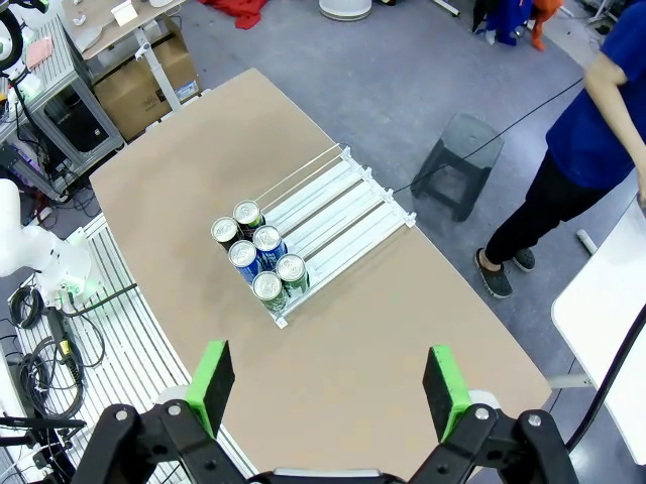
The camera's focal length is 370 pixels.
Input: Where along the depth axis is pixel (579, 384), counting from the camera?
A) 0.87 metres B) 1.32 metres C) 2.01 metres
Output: A
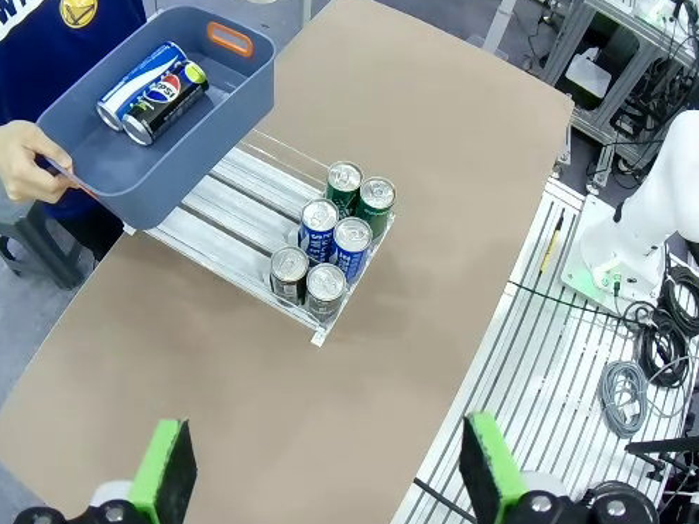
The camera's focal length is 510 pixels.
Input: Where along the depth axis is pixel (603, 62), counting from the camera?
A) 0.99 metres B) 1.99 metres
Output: B
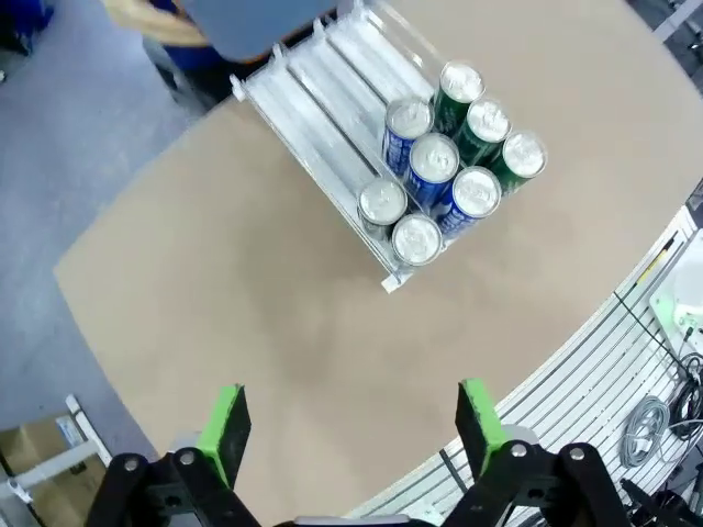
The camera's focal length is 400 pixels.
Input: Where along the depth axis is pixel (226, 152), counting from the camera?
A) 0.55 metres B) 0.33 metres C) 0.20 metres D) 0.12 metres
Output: A
